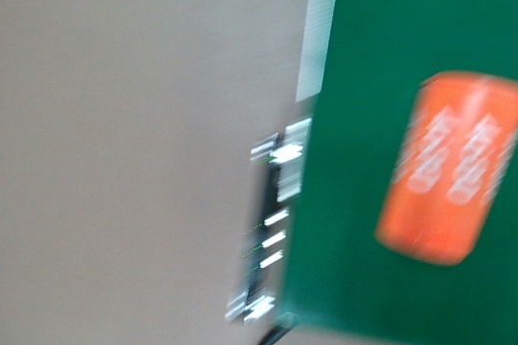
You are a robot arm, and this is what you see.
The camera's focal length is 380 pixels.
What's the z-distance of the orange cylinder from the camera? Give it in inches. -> Roughly 7.9 inches.
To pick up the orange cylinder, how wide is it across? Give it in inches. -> Roughly 2.1 inches.
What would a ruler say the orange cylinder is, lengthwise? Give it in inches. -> Roughly 4.0 inches.
